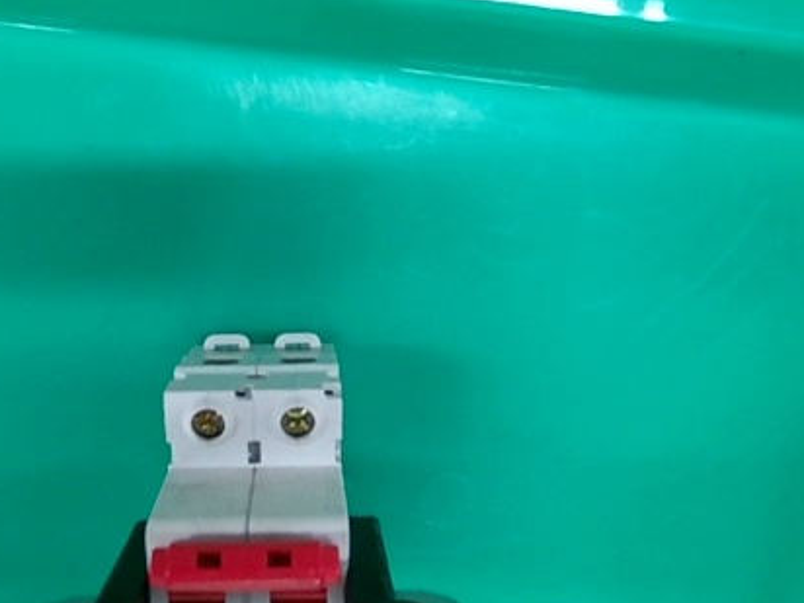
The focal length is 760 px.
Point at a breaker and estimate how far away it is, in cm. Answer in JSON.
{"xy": [246, 535], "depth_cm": 13.5}
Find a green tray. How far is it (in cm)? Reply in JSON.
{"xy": [16, 139], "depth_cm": 18.0}
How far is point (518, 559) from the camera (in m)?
0.202
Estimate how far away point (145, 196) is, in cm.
18.3
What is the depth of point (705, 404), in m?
0.193
